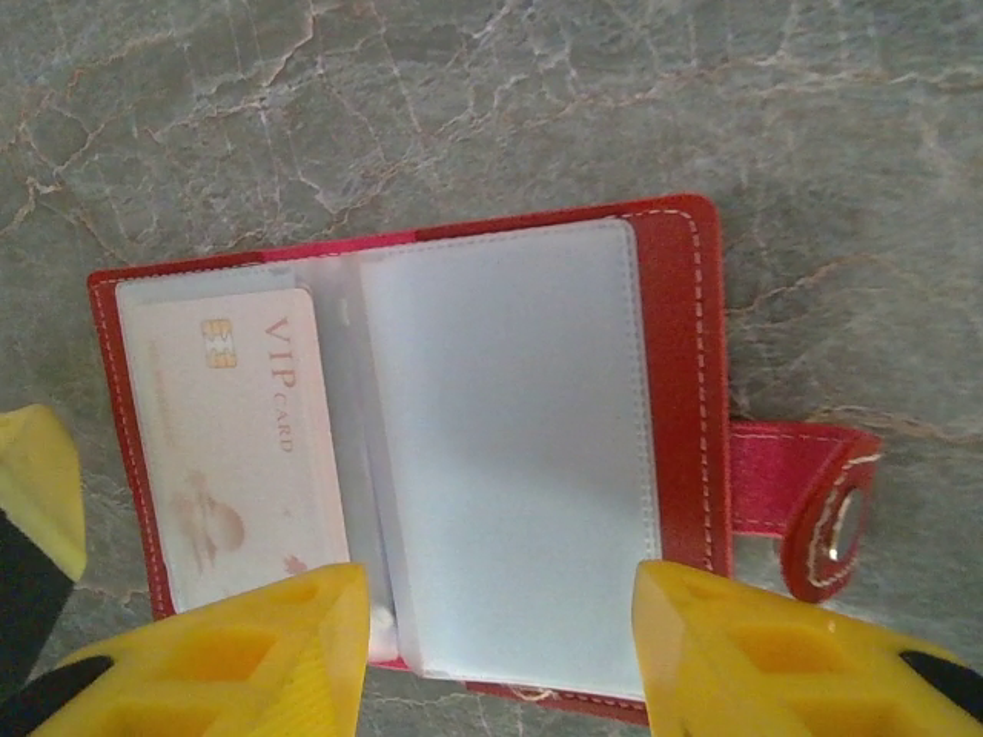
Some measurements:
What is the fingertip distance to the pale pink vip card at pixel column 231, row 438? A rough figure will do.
0.08 m
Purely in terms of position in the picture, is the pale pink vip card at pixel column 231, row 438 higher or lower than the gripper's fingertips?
higher
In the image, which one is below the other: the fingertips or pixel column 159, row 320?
the fingertips
